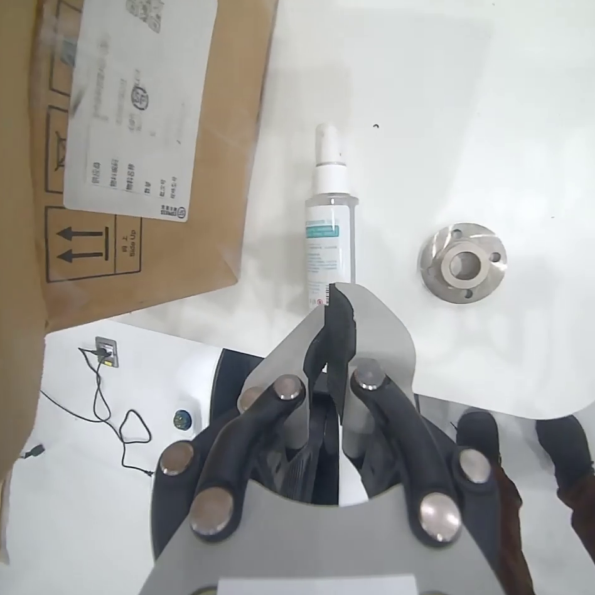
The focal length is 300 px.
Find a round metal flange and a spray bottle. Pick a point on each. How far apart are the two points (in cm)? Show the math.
Round metal flange: at (462, 262), depth ≈ 19.8 cm
Spray bottle: at (328, 211), depth ≈ 19.8 cm
Gap across the image ≈ 9.5 cm
Depth gap = 19.8 − 19.8 = 0.0 cm
Distance = √(gap across the image² + depth gap²) = √(9.5² + 0.0²) = 9.5 cm
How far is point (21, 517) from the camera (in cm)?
175.0
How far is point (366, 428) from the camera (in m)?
0.086
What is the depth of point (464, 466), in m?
0.068
